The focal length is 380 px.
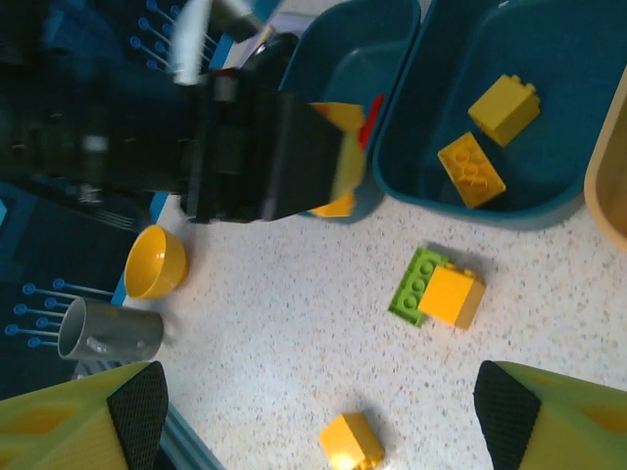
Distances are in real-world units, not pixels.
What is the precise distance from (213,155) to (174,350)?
463 millimetres

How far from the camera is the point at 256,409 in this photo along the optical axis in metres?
0.415

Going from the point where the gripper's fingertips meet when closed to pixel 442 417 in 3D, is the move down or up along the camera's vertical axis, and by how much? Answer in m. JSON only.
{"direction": "down", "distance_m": 0.104}

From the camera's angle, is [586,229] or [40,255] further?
[40,255]

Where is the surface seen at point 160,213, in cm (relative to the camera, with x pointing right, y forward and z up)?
(-28.4, 70.1, 4.6)

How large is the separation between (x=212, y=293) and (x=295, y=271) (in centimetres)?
15.1

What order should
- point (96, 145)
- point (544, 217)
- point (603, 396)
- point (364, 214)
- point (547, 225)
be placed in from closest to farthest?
point (603, 396)
point (96, 145)
point (544, 217)
point (547, 225)
point (364, 214)

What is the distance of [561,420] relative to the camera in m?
0.063

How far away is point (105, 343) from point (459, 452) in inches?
17.43

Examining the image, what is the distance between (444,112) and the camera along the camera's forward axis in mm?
367

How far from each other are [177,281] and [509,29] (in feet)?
1.648

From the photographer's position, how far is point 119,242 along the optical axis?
2.399ft

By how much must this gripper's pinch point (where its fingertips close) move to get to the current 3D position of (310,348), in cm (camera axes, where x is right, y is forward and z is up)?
(-0.6, 30.2, -7.8)

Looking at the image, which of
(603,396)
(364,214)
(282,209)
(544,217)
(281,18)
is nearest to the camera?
(603,396)

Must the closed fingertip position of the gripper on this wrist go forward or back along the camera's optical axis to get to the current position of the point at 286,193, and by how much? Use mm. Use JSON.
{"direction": "forward", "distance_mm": 85}

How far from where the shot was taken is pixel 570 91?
304mm

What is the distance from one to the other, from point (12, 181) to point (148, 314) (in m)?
0.460

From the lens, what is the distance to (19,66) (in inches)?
5.31

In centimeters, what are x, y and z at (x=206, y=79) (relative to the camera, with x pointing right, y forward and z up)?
(-4.3, 15.2, 6.3)

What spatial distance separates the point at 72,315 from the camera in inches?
21.12

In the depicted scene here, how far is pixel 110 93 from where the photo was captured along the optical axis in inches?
5.82

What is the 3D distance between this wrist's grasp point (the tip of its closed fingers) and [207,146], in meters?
0.100

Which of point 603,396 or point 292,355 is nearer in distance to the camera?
point 603,396

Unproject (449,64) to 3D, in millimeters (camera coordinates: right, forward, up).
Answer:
(128, 364, 167)

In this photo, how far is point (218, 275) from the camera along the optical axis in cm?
52.8

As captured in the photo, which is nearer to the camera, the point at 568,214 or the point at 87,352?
the point at 568,214

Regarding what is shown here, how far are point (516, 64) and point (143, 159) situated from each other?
1.094 ft
